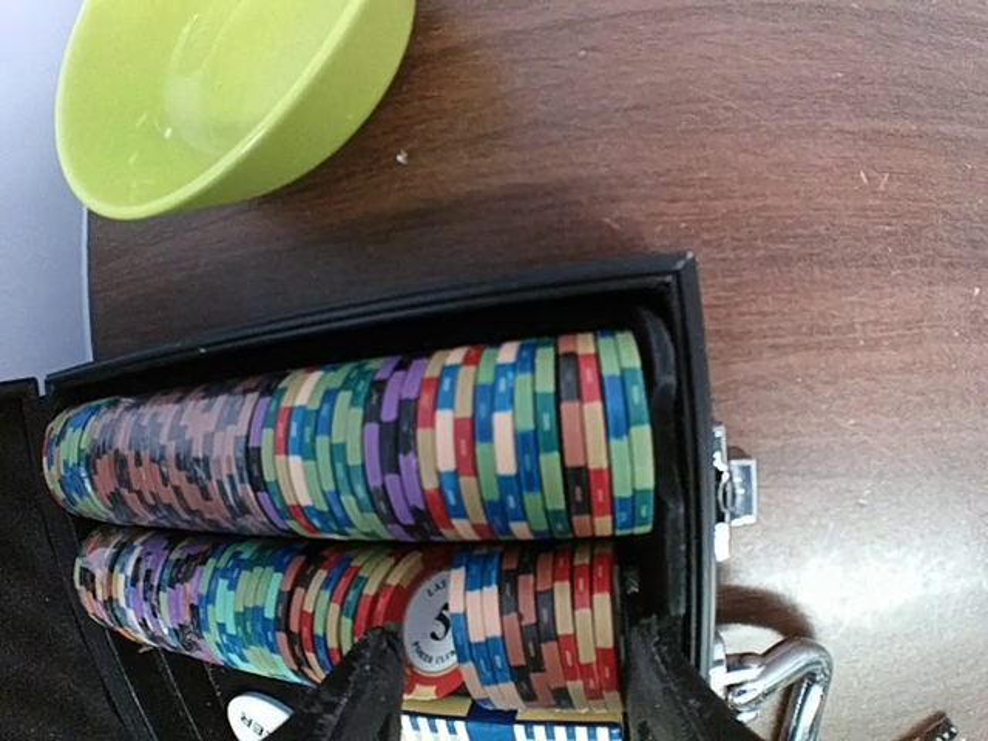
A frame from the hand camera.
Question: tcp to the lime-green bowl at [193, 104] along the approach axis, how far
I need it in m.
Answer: 0.089 m

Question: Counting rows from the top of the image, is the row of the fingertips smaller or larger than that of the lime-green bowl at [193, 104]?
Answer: larger

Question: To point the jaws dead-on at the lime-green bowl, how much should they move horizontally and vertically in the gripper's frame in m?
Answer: 0.103 m to the left, then 0.114 m up

